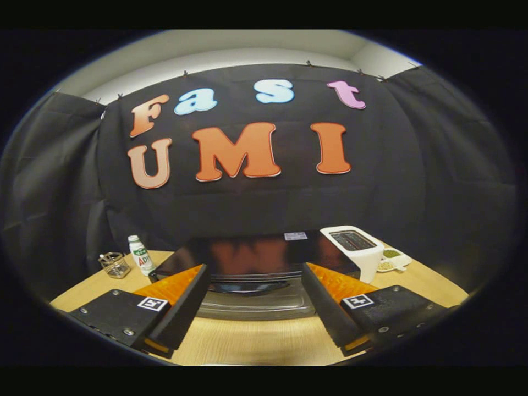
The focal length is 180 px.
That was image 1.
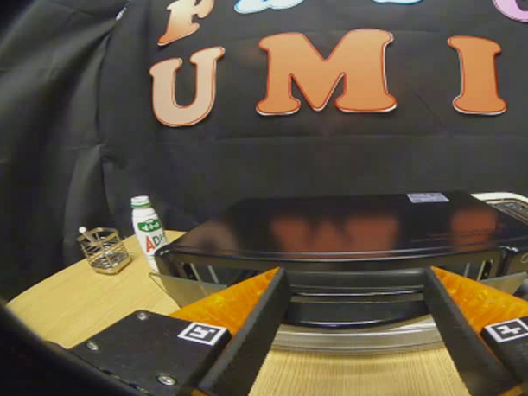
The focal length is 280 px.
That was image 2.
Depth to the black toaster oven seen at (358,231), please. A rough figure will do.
26 cm

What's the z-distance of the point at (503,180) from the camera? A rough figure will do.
56 cm

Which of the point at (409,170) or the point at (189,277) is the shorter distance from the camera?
the point at (189,277)

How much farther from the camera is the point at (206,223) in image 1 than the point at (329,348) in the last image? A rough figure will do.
53 cm

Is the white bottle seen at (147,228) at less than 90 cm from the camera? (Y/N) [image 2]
Y

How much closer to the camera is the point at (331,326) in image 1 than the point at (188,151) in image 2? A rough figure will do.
77 cm

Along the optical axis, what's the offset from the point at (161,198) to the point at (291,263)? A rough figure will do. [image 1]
-47 cm

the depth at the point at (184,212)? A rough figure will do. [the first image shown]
78 cm

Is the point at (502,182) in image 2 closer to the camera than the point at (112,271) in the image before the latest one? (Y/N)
N

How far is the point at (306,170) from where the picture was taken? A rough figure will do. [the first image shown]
72 cm

